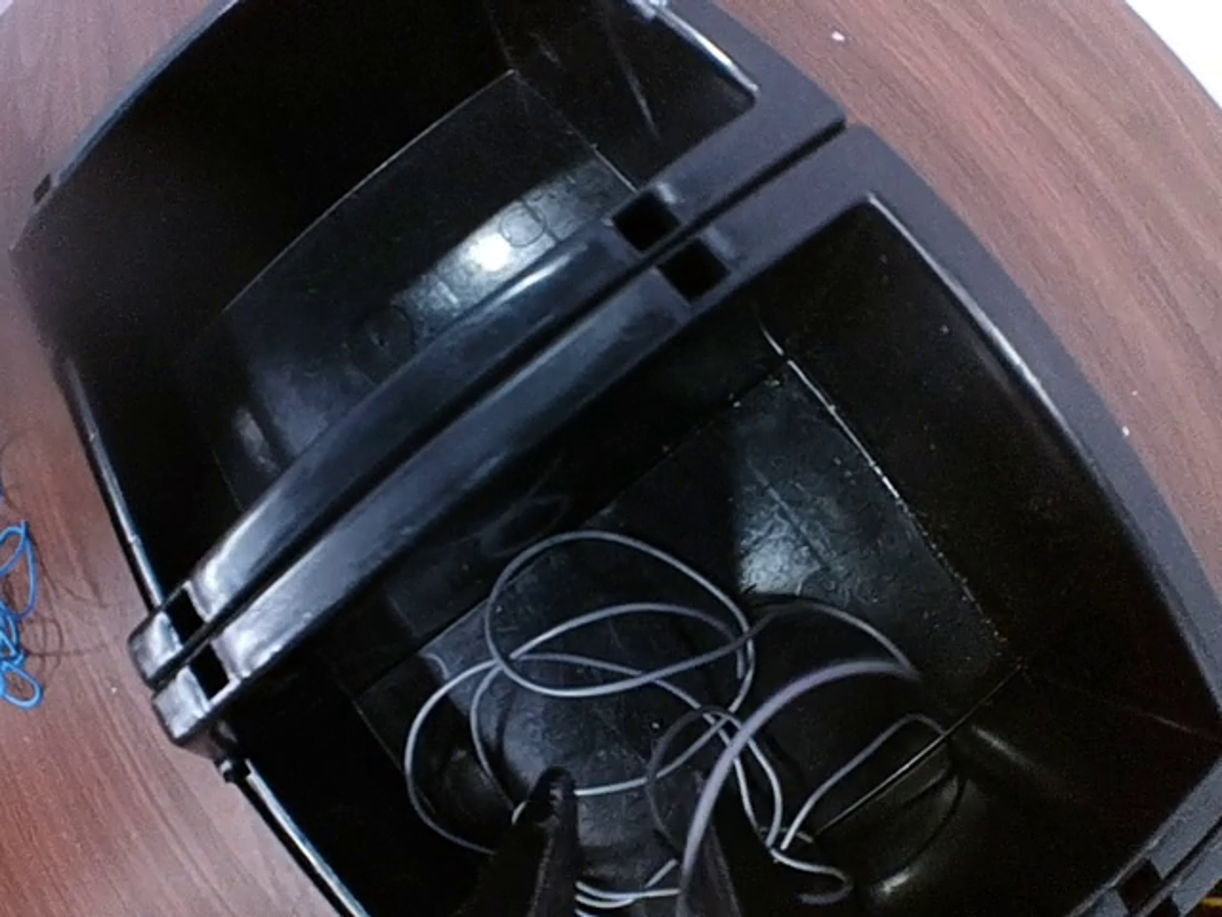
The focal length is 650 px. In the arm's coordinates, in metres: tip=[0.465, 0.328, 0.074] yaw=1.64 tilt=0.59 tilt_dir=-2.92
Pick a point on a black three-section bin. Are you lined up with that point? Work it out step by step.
Black three-section bin: at (413, 291)
Spot straight below the gripper: (654, 720)
Error right in the image ≈ -0.063 m
Error up in the image ≈ 0.112 m
Image right, in the arm's axes = (cos(yaw), sin(yaw)) = (cos(1.64), sin(1.64)) = (-0.069, 0.998)
Image up, in the arm's axes = (-sin(yaw), cos(yaw)) = (-0.998, -0.069)
Move = error right × image right + error up × image up = -0.063 × (-0.069, 0.998) + 0.112 × (-0.998, -0.069) = (-0.107, -0.071) m
Goal = tip + move = (0.465, 0.328) + (-0.107, -0.071) = (0.358, 0.257) m
Length of the move = √((-0.107)² + (-0.071)²) = 0.128 m
Lined up (within 0.02 m)? 0.128 ≥ 0.02, so no
